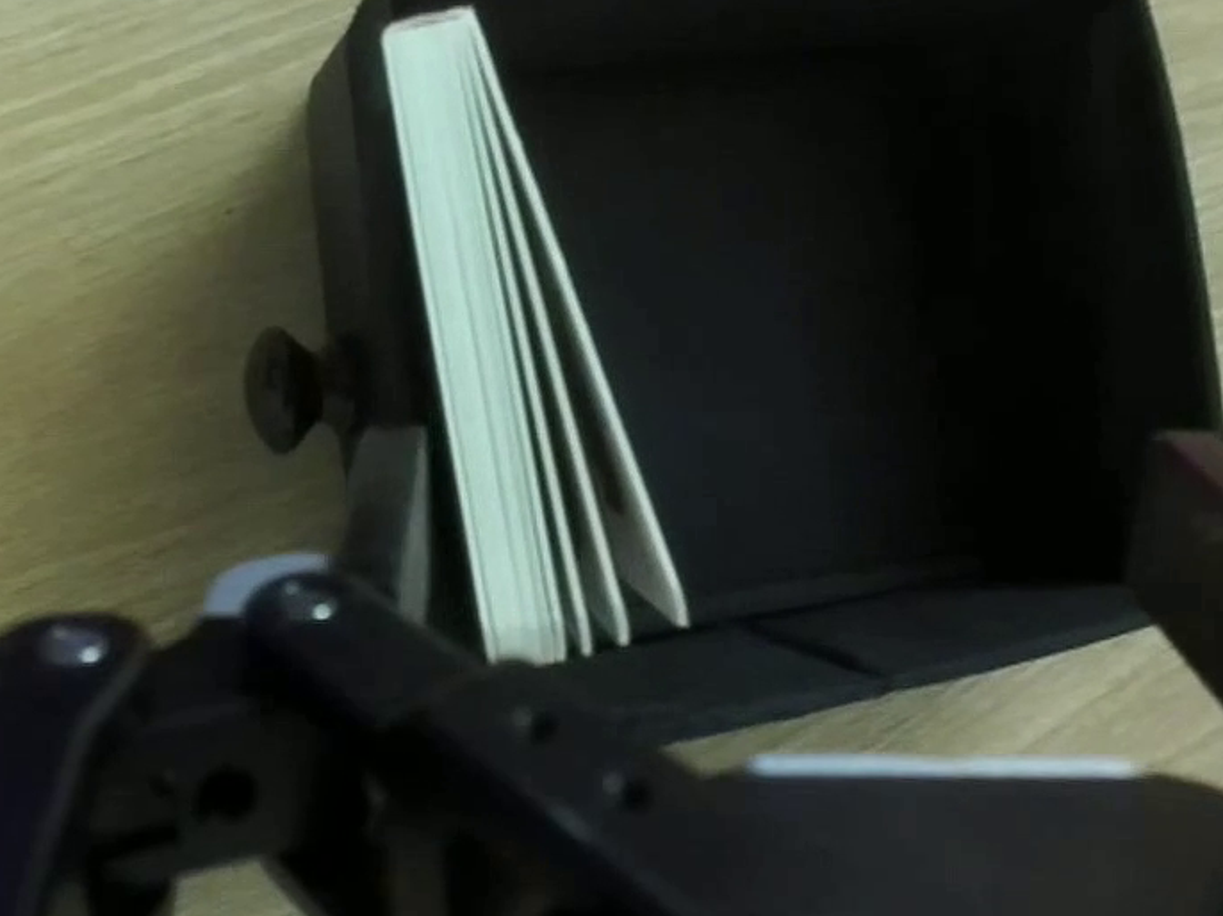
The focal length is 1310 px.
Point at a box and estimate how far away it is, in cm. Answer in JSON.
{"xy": [851, 139], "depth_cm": 31.3}
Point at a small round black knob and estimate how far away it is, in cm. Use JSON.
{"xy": [280, 362], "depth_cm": 23.3}
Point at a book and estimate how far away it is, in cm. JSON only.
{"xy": [469, 207], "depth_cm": 18.0}
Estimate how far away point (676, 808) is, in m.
0.083
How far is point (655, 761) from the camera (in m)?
0.089
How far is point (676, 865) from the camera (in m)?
0.077
